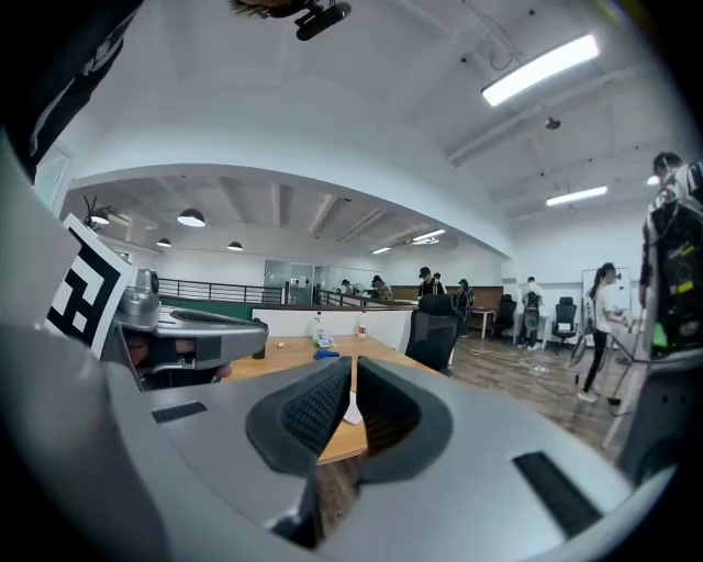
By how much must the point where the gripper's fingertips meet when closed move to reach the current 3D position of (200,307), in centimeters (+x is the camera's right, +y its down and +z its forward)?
(-105.9, 16.6, 79.1)

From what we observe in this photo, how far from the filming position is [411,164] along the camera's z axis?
189.5cm

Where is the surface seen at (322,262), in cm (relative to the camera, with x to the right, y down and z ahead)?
(-119.6, -52.1, 621.6)

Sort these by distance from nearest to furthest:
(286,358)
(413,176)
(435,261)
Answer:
(286,358) < (413,176) < (435,261)

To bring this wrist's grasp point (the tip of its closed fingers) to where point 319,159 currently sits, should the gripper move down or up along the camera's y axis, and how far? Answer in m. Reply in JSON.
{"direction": "up", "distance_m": 1.177}

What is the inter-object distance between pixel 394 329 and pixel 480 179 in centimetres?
337.6

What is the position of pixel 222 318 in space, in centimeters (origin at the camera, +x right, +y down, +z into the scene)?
(-14.5, 4.7, 15.2)

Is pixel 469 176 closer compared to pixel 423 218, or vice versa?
pixel 423 218

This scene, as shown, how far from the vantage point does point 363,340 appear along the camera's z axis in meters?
1.238

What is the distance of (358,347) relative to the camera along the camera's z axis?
109.6cm

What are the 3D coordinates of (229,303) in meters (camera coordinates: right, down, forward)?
(-0.896, 0.194, 1.018)

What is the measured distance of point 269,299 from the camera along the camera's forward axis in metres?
5.625

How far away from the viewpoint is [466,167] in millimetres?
2343

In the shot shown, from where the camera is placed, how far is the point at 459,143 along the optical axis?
1.962 m

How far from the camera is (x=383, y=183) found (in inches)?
65.99

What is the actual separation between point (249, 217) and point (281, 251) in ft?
5.372

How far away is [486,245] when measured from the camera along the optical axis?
264.4cm

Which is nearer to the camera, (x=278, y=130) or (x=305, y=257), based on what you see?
(x=278, y=130)

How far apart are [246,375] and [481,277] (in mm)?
5289

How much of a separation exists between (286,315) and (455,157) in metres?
3.302

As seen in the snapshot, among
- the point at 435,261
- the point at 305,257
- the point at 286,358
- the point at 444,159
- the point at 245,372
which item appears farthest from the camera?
the point at 305,257

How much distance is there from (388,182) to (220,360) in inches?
79.56

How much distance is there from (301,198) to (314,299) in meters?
3.562

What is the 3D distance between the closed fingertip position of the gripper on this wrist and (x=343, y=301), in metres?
4.417

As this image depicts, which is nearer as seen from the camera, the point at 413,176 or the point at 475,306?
the point at 413,176

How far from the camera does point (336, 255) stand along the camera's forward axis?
20.374ft

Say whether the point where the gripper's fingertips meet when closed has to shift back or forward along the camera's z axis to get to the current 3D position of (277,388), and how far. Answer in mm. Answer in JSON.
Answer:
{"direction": "back", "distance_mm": 43}
